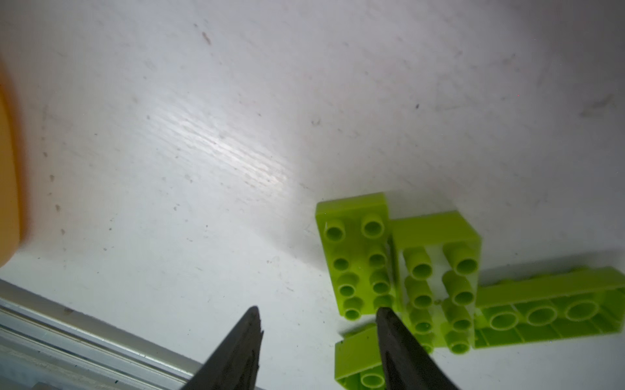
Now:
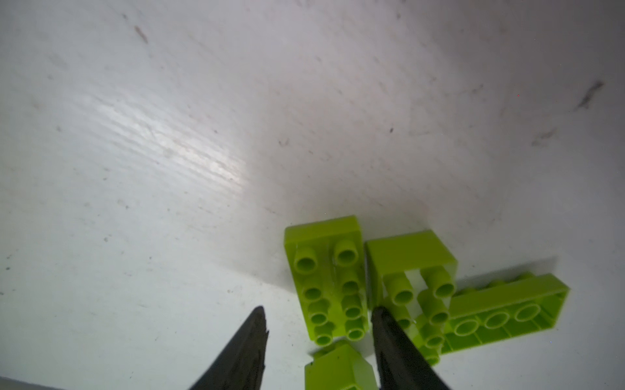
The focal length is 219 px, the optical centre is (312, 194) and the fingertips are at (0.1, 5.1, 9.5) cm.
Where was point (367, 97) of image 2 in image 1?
[391, 75]
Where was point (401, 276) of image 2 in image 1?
[421, 251]
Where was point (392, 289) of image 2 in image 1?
[410, 263]
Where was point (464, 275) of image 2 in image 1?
[506, 263]
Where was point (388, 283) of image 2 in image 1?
[407, 257]
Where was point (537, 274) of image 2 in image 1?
[593, 267]
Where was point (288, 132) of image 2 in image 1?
[319, 112]
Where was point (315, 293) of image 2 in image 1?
[343, 264]
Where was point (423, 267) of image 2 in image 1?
[445, 243]
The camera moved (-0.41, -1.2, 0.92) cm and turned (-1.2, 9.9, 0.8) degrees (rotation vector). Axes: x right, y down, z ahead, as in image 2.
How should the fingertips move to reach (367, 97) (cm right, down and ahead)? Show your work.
Match in image 1: (391, 75)
Lens distortion: small, but non-square pixels can throw off triangulation
Depth by eye ≈ 7.5 cm
Right of the camera ≈ 1.9 cm
Down from the camera ≈ -3.1 cm
From the fingertips = (right, down, depth) - fingertips = (1.9, -3.1, 7.5) - (0.1, 5.1, 9.5) = (1.8, -8.2, -2.0) cm
Between the fingers? no
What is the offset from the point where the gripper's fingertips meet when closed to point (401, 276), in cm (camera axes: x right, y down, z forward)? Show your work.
Match in image 1: (421, 251)
Lens distortion: small
Without the rotation = (421, 251) rotated by (1.2, -9.9, -0.8) degrees = (377, 241)
Shift in y = 241 - 276 = -35 px
Pixels from centre = 241 - 194 = 47 px
Depth = (focal length · move down - pixels from centre · move ahead) / shift = (219 · (-1.2) - 47 · 0.92) / (-35) = (-262.8 - 43.24) / (-35) = -306.04 / (-35) = 8.7 cm
Right of the camera ≈ 3.6 cm
Down from the camera ≈ 3.1 cm
From the fingertips = (right, down, depth) - fingertips = (3.6, 3.1, 8.7) - (0.1, 5.1, 9.5) = (3.5, -2.0, -0.8) cm
Between the fingers? no
